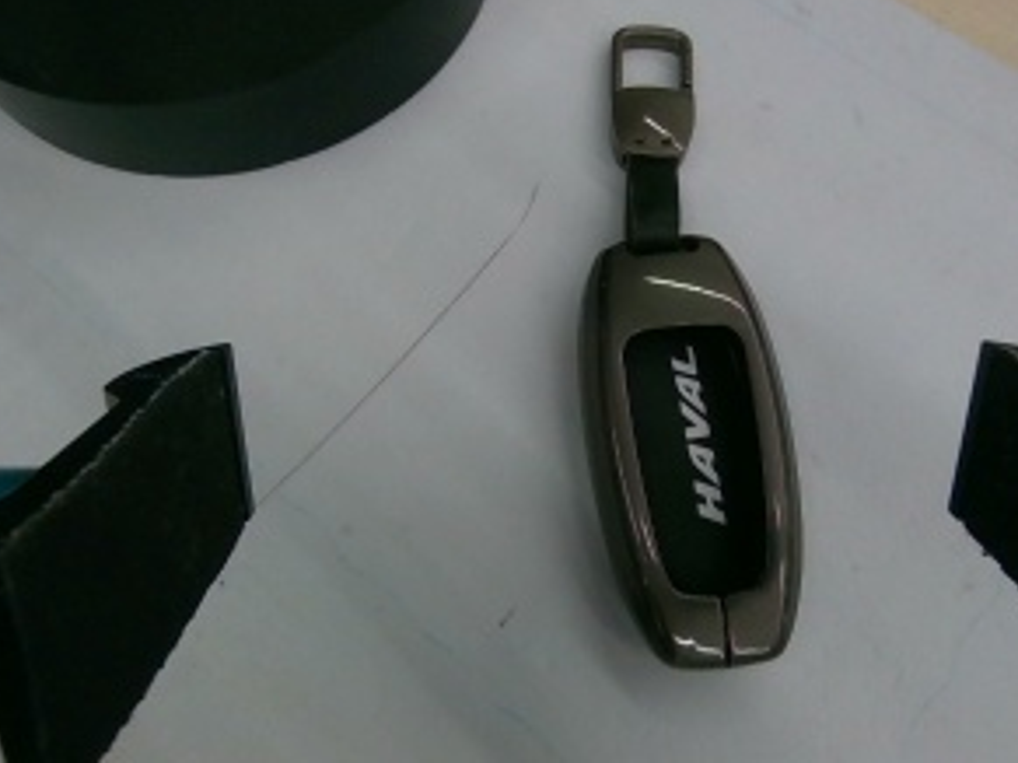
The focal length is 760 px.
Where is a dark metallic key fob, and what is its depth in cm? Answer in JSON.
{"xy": [683, 404], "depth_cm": 15.5}
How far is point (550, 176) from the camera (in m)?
0.189
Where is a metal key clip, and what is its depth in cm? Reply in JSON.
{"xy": [648, 110], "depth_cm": 18.6}
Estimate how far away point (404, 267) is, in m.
0.181
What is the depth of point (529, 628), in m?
0.154
